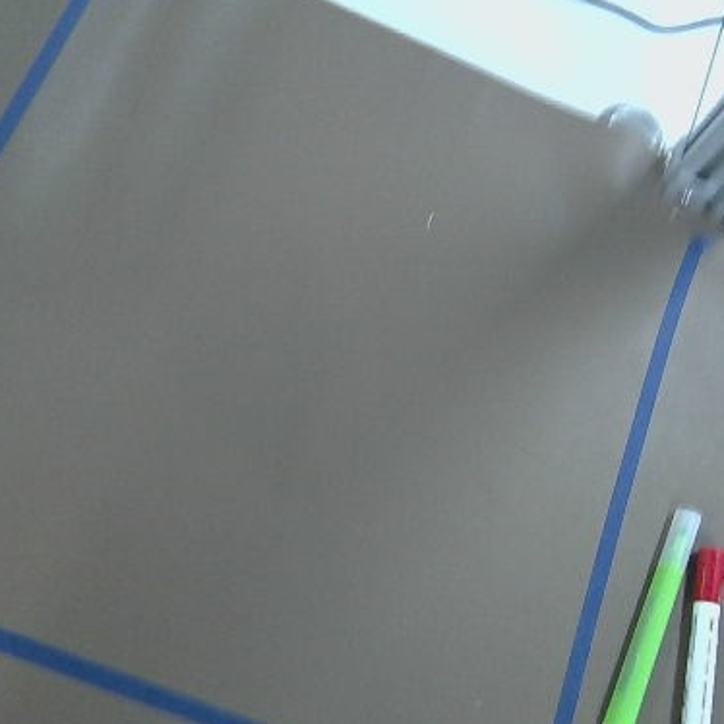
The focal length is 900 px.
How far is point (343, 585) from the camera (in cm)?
47.2
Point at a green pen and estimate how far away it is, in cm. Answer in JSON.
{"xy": [628, 697], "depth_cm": 48.0}
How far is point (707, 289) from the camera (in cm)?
56.7
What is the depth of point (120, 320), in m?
0.48
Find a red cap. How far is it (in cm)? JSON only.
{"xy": [713, 558], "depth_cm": 51.1}
